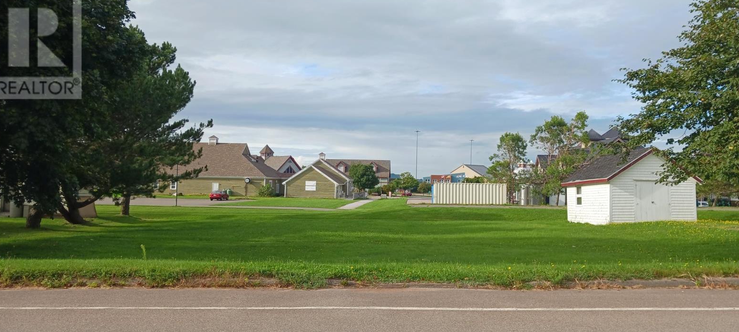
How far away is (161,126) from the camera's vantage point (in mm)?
25706

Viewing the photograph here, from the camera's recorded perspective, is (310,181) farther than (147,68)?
Yes

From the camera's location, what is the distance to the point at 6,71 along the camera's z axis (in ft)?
41.4

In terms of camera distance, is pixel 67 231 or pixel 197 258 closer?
pixel 197 258

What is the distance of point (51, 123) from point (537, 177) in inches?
1524

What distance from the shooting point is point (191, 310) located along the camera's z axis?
7437 millimetres

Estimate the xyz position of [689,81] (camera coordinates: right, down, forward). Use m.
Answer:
(7.38, -1.94, 12.14)

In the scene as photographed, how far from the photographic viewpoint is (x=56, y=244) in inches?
667

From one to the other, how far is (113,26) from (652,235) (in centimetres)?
2035

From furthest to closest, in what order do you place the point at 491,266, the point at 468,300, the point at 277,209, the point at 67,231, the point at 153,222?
the point at 277,209 > the point at 153,222 > the point at 67,231 > the point at 491,266 > the point at 468,300

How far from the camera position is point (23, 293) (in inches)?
336

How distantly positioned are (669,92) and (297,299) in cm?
993

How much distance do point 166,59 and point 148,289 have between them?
70.2 ft

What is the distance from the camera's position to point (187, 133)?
27247 mm

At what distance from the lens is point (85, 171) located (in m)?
21.1

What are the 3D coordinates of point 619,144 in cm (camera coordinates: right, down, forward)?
(721, -63, 1523)

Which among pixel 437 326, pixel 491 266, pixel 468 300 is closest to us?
pixel 437 326

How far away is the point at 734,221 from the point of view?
2892cm

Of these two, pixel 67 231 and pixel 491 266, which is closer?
pixel 491 266

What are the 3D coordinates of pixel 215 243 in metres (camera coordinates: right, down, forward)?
(-5.27, 2.66, 18.22)

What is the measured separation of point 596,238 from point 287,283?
14.8 metres

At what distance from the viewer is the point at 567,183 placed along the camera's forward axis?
106 feet

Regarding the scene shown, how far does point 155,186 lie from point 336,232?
9.90m
